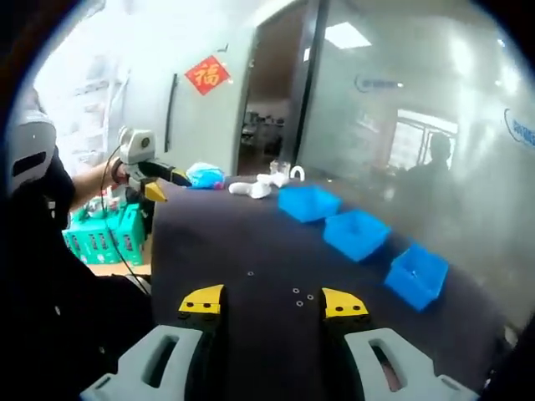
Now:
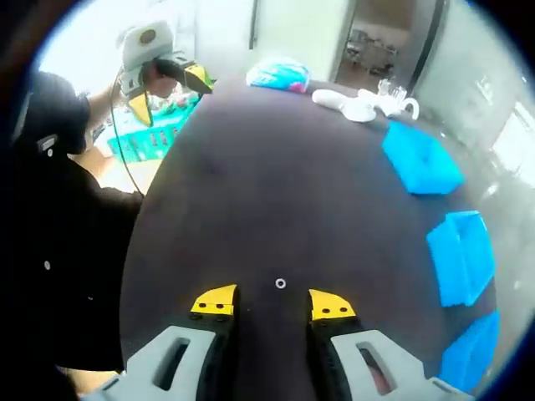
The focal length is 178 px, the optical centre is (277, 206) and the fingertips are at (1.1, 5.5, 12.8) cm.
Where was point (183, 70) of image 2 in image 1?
[170, 172]
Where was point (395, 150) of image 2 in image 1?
[288, 203]
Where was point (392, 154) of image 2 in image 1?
[286, 207]
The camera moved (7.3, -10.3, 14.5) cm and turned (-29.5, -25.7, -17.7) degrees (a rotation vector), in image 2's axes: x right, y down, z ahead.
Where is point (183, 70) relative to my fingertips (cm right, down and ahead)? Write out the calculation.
In image 1: (170, 172)
Lens distortion: too large to triangulate
Estimated depth: about 14.4 cm
Right of the camera: about -11.3 cm
Down from the camera: about -16.4 cm
Offset = (right, down, depth) - fingertips = (-11.3, -16.4, 14.4) - (1.1, 5.5, 12.8) = (-12.4, -21.9, 1.6) cm
Between the fingers? no
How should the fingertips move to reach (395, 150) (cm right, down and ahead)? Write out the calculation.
In image 1: (288, 203)
Lens distortion: too large to triangulate
Estimated depth: about 23.2 cm
Right of the camera: about 19.3 cm
Down from the camera: about -9.1 cm
Offset = (right, down, depth) - fingertips = (19.3, -9.1, 23.2) - (1.1, 5.5, 12.8) = (18.2, -14.6, 10.4) cm
Between the fingers? no
